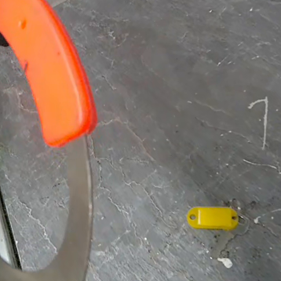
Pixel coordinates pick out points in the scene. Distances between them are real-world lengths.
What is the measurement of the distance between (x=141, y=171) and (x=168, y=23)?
241 mm

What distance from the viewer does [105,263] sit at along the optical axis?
0.405 m

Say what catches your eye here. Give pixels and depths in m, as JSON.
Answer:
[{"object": "yellow key", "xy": [211, 217], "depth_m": 0.413}, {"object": "red sleeve", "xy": [49, 69], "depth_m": 0.110}]

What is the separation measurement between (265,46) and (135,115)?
188mm

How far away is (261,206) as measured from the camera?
1.377ft

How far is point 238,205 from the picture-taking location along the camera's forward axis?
42.2cm

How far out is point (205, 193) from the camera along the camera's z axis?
0.434m

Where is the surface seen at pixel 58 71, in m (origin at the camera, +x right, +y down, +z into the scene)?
(-0.024, -0.019, 0.108)

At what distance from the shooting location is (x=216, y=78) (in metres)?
0.519

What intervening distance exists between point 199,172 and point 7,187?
9.11 inches

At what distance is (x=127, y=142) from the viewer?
1.585 feet

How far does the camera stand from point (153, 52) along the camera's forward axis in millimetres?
565

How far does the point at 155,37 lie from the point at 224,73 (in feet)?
0.391

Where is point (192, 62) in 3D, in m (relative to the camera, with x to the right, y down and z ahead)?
(0.064, -0.099, 0.543)

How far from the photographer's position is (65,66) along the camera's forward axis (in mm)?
107
